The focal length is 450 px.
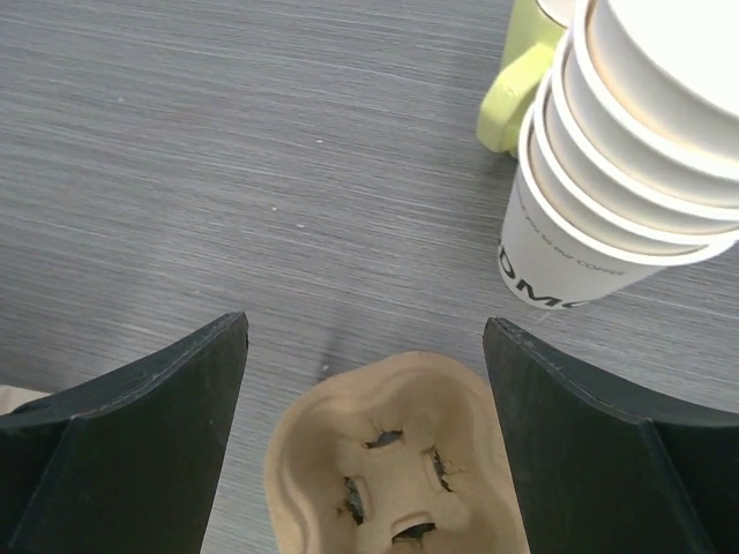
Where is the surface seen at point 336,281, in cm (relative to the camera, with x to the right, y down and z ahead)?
(-2.1, 0.3, 27.2)

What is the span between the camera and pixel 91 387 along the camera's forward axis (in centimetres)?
8.7

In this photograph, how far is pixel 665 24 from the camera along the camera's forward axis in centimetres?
10.6

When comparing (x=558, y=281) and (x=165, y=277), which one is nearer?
(x=558, y=281)

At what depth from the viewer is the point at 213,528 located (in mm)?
229

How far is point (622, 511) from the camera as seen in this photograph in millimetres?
70

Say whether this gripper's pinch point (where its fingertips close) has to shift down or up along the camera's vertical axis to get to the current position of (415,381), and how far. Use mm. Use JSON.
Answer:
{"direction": "down", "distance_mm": 28}

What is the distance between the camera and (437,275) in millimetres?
270

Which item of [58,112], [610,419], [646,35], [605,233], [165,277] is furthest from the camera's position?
[58,112]

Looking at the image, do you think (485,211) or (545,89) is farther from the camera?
(485,211)

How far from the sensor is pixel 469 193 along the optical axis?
0.288 metres

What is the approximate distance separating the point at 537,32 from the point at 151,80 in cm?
27.6

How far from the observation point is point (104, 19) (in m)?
0.359

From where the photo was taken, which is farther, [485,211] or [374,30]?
[374,30]

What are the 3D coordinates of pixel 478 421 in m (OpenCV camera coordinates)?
(0.045, 0.061, 0.190)

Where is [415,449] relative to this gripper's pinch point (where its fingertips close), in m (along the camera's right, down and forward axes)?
(0.024, 0.068, 0.074)

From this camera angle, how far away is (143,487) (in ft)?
0.274

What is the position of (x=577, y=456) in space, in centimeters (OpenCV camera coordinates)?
(3.9, 3.4, 8.4)

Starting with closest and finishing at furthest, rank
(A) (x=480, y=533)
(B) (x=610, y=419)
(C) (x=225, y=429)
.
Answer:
(B) (x=610, y=419), (C) (x=225, y=429), (A) (x=480, y=533)

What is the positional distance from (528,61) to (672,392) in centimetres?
18.8

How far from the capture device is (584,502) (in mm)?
82

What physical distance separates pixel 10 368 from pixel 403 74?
315mm

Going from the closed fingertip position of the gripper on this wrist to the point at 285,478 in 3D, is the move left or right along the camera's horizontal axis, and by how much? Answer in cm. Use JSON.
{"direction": "left", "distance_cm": 3.3}

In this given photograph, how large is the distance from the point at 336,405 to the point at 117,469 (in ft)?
0.414

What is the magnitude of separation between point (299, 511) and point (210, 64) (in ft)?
1.023

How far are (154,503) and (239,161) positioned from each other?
254 millimetres

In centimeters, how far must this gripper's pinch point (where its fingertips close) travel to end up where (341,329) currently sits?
11.4
